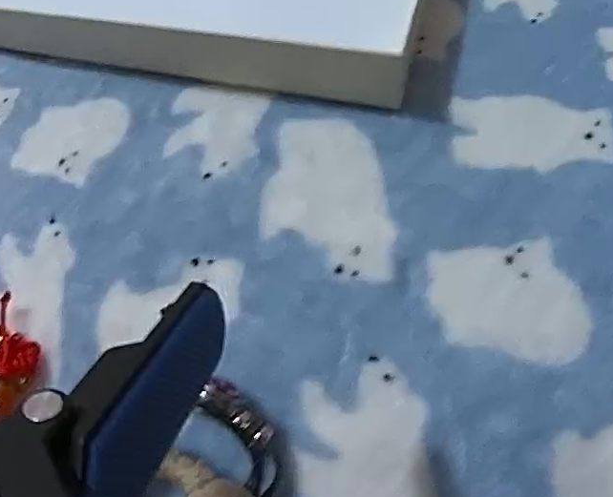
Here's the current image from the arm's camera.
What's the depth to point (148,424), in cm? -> 9.1 centimeters.
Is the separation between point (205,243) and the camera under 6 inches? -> No.
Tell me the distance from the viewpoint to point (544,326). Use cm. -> 19.8 centimeters.
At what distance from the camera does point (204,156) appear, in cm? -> 25.1 centimeters.
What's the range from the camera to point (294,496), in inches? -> 7.2 inches.
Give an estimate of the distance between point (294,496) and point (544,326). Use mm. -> 106 millimeters.
